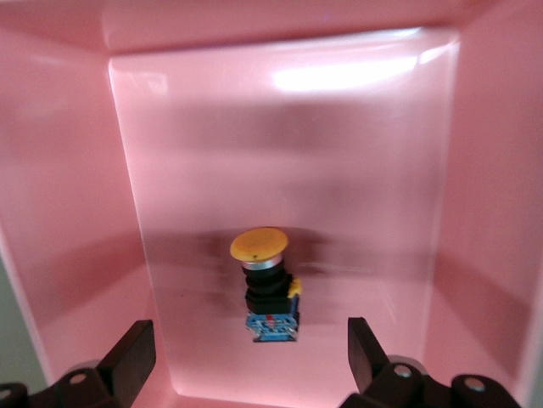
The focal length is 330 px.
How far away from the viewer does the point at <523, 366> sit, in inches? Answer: 5.3in.
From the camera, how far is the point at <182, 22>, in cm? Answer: 17.3cm.
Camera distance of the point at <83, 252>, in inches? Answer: 8.1in.
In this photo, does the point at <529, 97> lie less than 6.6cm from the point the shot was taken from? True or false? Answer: False.
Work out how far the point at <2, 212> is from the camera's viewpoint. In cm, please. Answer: 16.1cm.
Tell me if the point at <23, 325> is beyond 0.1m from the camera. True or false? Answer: True.
